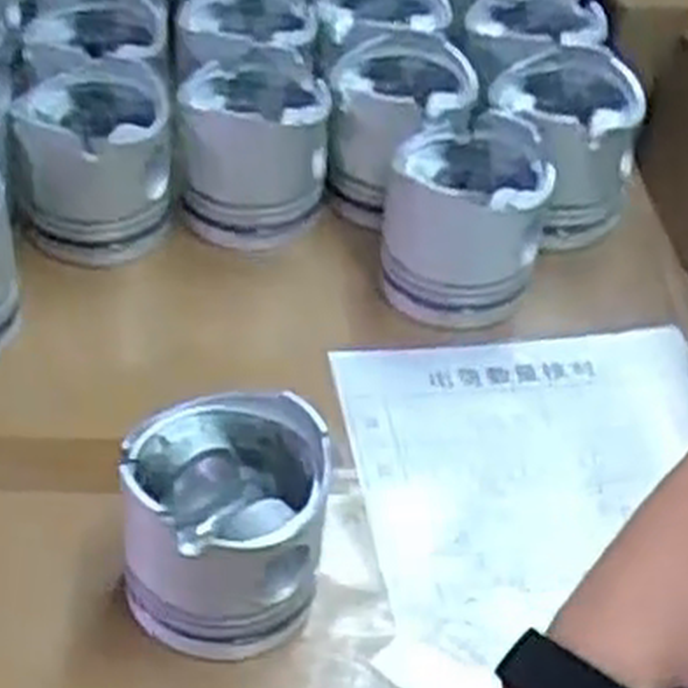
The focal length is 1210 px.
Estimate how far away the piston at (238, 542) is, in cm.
55.9
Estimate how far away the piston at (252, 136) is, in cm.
78.7
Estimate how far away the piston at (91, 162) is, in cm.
76.2
